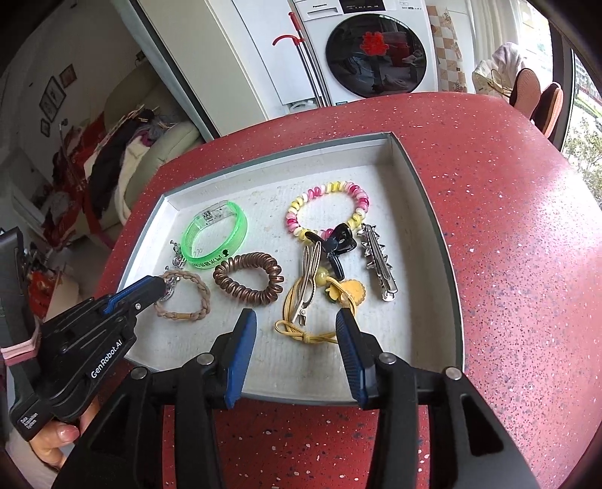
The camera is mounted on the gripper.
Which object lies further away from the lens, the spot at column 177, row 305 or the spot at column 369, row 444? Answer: The spot at column 177, row 305, by depth.
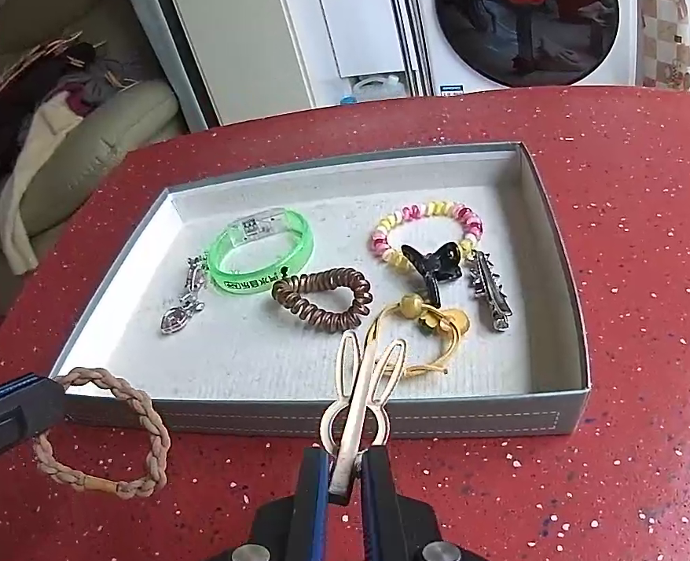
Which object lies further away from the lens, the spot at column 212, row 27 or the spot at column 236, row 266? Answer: The spot at column 212, row 27, by depth.
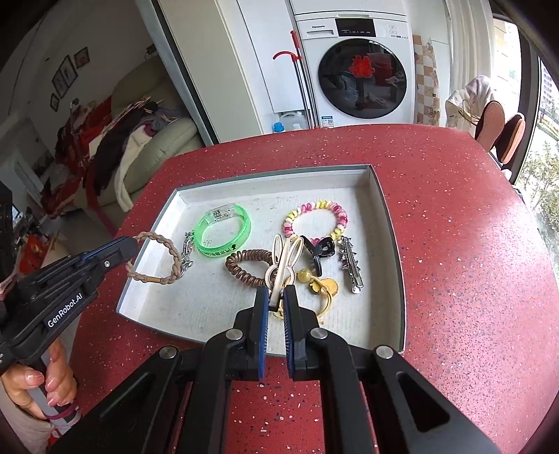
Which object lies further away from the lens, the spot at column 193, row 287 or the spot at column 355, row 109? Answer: The spot at column 355, row 109, by depth.
